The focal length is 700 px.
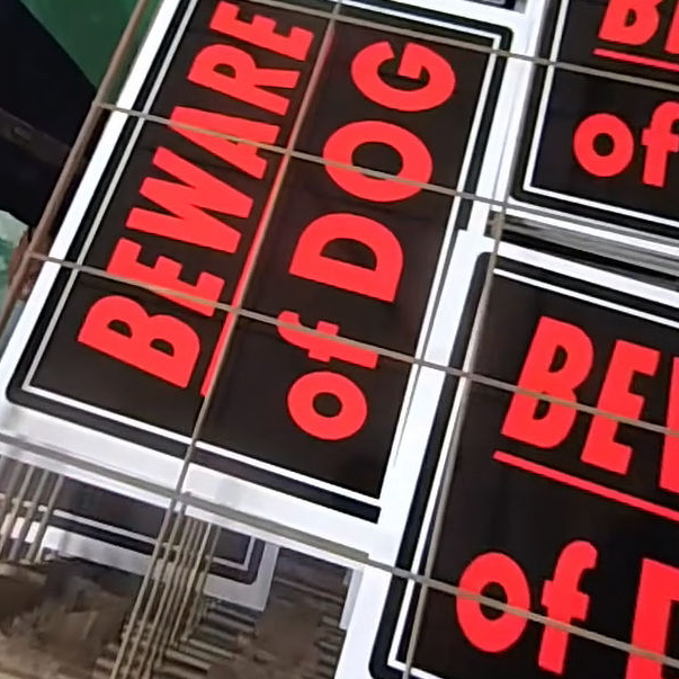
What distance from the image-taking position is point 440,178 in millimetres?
428

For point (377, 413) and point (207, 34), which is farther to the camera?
point (207, 34)

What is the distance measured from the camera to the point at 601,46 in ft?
1.477

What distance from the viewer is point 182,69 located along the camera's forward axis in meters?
0.442

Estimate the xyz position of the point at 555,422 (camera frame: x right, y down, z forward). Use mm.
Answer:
(117, 42, 400)

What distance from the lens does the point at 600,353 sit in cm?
40.8

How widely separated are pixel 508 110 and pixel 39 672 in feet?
1.319

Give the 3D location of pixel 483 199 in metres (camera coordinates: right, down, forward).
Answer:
(0.089, -0.088, 0.425)

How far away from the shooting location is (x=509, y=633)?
1.238 ft

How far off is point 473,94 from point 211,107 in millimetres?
174

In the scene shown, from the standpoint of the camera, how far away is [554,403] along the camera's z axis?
403 mm

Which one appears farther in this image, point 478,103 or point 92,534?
point 92,534

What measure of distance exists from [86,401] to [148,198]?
12.7 cm

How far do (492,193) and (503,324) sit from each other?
82mm

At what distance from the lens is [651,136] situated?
43.2 cm

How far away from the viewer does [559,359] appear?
40.8 centimetres

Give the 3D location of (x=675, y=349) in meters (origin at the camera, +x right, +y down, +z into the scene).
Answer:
(0.187, 0.002, 0.405)

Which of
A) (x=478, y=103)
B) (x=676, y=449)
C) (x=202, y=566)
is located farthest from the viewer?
(x=202, y=566)

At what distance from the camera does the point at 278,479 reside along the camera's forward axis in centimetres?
39.8

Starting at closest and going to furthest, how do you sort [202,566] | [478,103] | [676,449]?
[676,449], [478,103], [202,566]

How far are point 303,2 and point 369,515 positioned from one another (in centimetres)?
33.4

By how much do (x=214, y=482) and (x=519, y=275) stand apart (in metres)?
0.210

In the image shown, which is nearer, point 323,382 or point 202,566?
point 323,382
